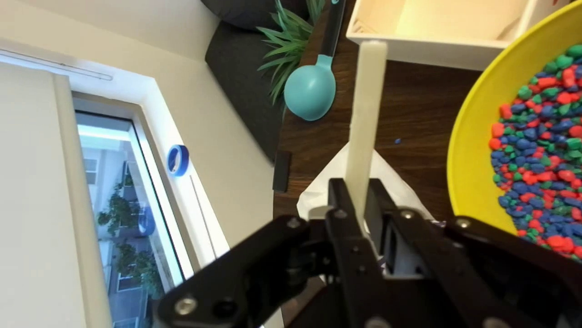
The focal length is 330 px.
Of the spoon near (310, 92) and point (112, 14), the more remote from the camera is point (112, 14).
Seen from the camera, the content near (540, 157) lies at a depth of 209 mm.
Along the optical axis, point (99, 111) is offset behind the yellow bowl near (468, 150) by 993 mm.
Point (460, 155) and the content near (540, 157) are 50 mm apart.
